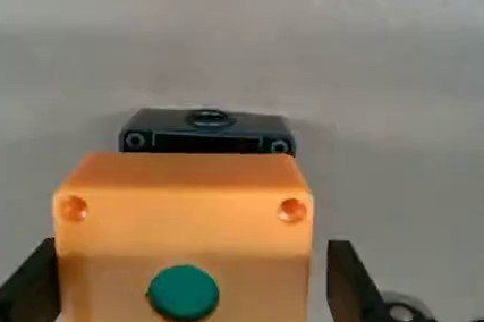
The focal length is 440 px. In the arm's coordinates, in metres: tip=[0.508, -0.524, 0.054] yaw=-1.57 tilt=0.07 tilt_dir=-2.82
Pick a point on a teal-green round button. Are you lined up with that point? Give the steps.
Teal-green round button: pixel (183, 293)
Going straight down, the gripper lands at: (200, 246)
Error right in the image: about -0.004 m
Error up in the image: about 0.000 m
Image right, in the arm's axes = (cos(yaw), sin(yaw)) = (cos(-1.57), sin(-1.57)) = (0.001, -1.000)
Image up, in the arm's axes = (-sin(yaw), cos(yaw)) = (1.000, 0.001)
Move = error right * image right + error up * image up = -0.004 * (0.001, -1.000) + 0.000 * (1.000, 0.001) = (0.000, 0.004) m
New position = tip + move = (0.508, -0.524) + (0.000, 0.004) = (0.508, -0.520) m
Length of the move = sqrt(0.000^2 + 0.004^2) = 0.004 m
Lined up (within 0.02 m)? 0.004 < 0.02, so yes
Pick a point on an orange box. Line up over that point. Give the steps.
Orange box: pixel (135, 215)
Going straight down, the gripper lands at: (200, 246)
Error right in the image: about -0.017 m
Error up in the image: about 0.024 m
Image right, in the arm's axes = (cos(yaw), sin(yaw)) = (cos(-1.57), sin(-1.57)) = (0.001, -1.000)
Image up, in the arm's axes = (-sin(yaw), cos(yaw)) = (1.000, 0.001)
Move = error right * image right + error up * image up = -0.017 * (0.001, -1.000) + 0.024 * (1.000, 0.001) = (0.024, 0.017) m
New position = tip + move = (0.508, -0.524) + (0.024, 0.017) = (0.532, -0.507) m
Length of the move = sqrt(0.024^2 + 0.017^2) = 0.029 m
Lined up already (within 0.02 m)? 0.029 >= 0.02, so no
